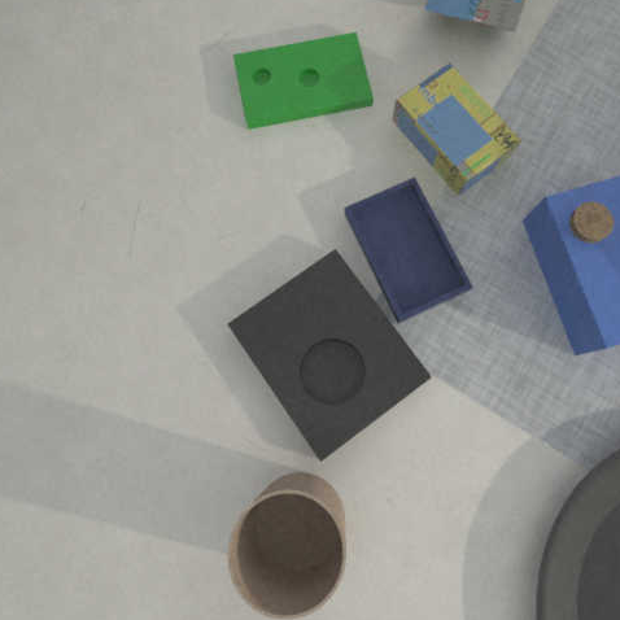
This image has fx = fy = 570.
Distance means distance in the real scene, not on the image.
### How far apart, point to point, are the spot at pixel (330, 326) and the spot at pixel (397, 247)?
6.7 centimeters.

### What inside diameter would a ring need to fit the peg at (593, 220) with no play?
2.2 centimeters.

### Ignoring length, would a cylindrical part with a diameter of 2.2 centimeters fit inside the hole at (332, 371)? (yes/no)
Yes.

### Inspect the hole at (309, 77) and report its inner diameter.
1.4 centimeters.

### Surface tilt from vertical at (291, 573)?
2°.

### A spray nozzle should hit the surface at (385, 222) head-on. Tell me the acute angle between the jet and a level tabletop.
90°.

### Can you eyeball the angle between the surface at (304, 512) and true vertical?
90°.

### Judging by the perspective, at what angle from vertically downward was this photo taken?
10°.

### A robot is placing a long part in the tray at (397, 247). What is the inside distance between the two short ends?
7.2 centimeters.

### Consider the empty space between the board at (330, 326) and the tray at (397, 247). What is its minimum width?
0.5 centimeters.

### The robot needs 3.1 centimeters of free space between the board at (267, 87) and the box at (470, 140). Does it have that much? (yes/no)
No.

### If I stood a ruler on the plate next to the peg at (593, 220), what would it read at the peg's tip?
0.7 centimeters.

